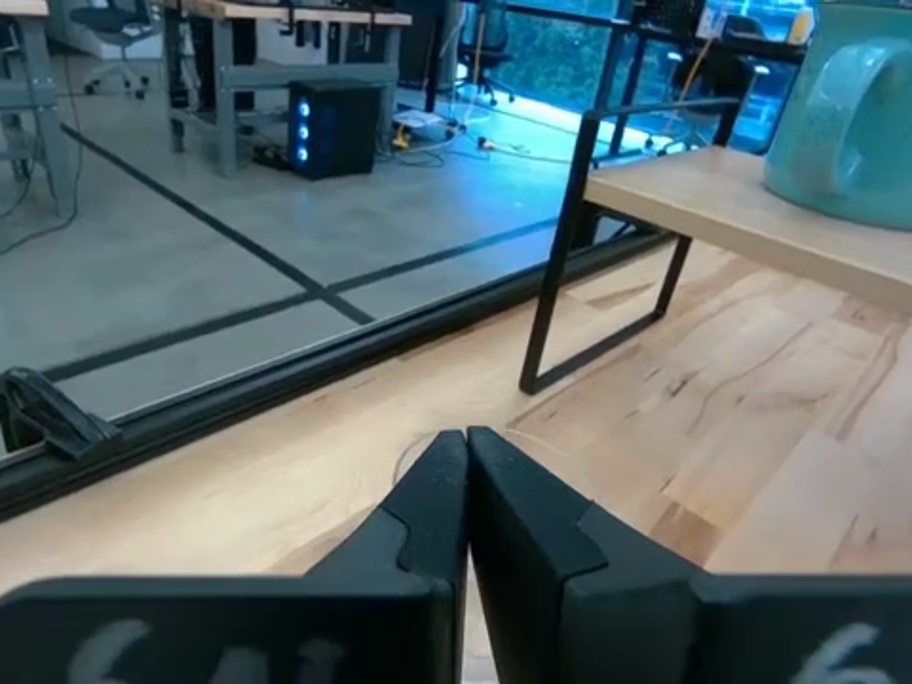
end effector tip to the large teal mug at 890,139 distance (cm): 30
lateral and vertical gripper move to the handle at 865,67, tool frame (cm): right: 19 / up: 8
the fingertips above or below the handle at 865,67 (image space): below
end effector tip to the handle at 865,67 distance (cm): 29
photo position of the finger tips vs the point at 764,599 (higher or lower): higher
